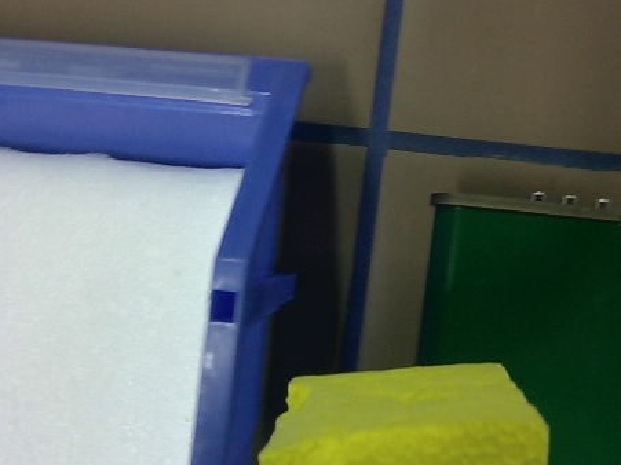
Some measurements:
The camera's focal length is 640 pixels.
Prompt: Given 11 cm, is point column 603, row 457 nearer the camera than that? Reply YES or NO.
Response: NO.

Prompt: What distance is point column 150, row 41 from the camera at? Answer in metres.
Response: About 0.363 m.

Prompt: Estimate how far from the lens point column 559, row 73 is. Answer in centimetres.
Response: 33.7 cm from the camera.

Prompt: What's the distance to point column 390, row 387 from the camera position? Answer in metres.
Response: I'd estimate 0.147 m.

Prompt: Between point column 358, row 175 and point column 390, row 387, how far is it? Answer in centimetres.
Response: That's roughly 21.2 cm.

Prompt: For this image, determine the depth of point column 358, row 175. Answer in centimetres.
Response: Estimated at 34.7 cm.

